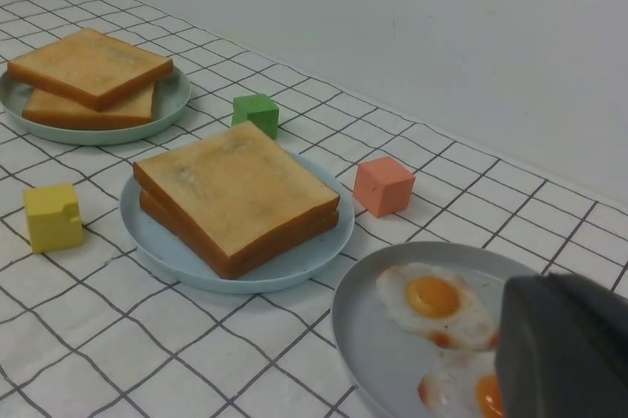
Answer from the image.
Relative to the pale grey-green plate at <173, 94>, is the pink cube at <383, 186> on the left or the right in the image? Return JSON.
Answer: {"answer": "right"}
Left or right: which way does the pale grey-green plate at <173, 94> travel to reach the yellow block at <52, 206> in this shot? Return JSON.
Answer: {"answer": "left"}
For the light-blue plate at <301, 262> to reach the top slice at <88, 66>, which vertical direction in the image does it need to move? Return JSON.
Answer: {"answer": "up"}
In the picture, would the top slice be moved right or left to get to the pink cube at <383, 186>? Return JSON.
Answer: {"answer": "right"}
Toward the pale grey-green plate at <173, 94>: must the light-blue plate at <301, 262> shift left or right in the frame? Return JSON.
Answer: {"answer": "left"}
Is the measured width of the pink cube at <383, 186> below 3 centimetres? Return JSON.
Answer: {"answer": false}
